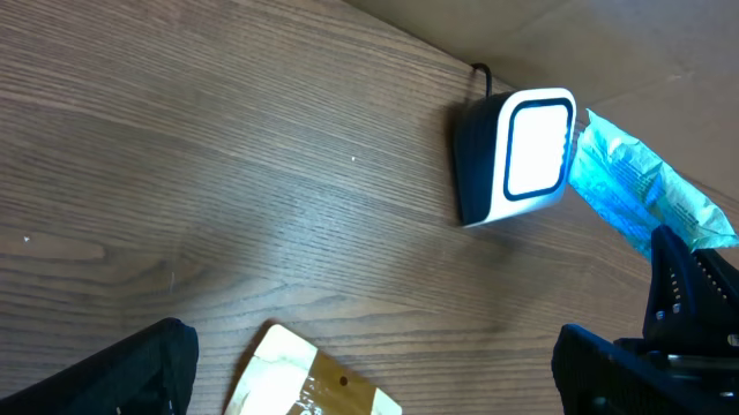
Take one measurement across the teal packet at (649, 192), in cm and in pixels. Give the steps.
Actual size ≈ 6.6 cm
Endpoints: (618, 231), (671, 167)
Size in pixels = √((671 − 618)² + (231 − 167)²) = 83 px
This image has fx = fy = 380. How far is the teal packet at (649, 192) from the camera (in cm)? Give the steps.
Depth = focal length × actual size / size in pixels = 380 × 6.6 / 83 = 30.2 cm
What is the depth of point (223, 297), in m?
0.293
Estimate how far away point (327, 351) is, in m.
0.324
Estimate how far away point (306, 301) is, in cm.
31.8
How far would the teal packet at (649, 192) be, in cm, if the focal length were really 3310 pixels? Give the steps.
Depth = focal length × actual size / size in pixels = 3310 × 6.6 / 83 = 263.2 cm
